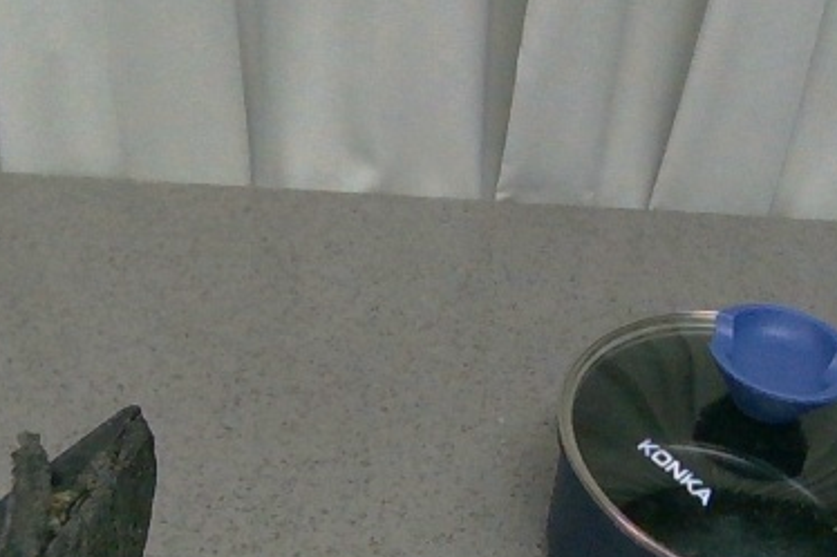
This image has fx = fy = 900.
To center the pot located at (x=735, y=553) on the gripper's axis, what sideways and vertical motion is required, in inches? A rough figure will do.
Right: 4 in, down: 7 in
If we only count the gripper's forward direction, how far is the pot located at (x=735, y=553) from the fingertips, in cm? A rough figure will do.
16 cm
